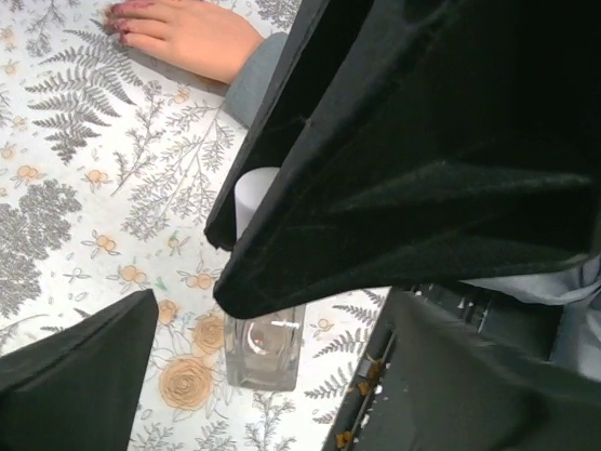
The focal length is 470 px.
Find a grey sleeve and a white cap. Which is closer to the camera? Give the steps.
Grey sleeve: pixel (246, 92), depth ≈ 39.9 cm
White cap: pixel (252, 185), depth ≈ 10.3 cm
Depths: 10.3 < 39.9
Closer: white cap
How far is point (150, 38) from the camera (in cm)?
41.2
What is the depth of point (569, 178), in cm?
7.6
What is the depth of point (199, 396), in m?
0.35
